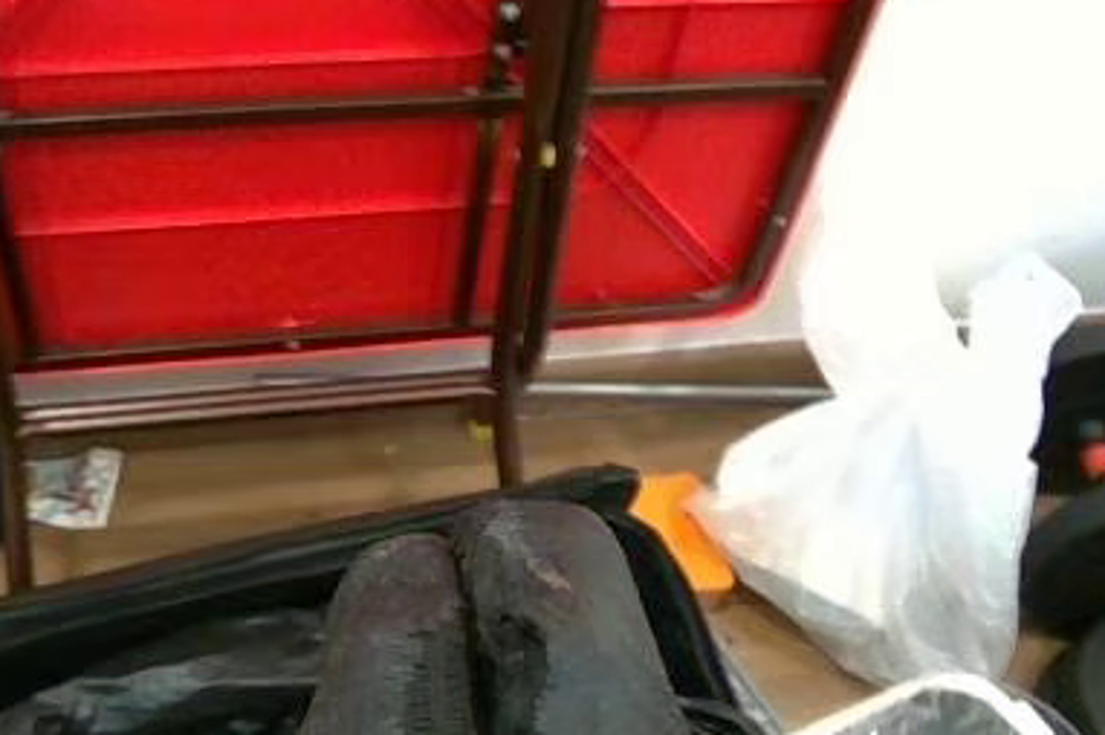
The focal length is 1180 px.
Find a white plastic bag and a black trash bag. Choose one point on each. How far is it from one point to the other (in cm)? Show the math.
White plastic bag: pixel (877, 510), depth ≈ 94.8 cm
Black trash bag: pixel (221, 693), depth ≈ 63.7 cm
Difference across the image ≈ 48.9 cm
Depth difference = 94.8 − 63.7 = 31.1 cm
Distance = √(difference across the image² + depth difference²) = √(48.9² + 31.1²) = 58.0 cm
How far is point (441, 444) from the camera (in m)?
1.134
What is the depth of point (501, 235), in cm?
88.5
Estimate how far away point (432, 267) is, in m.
0.912
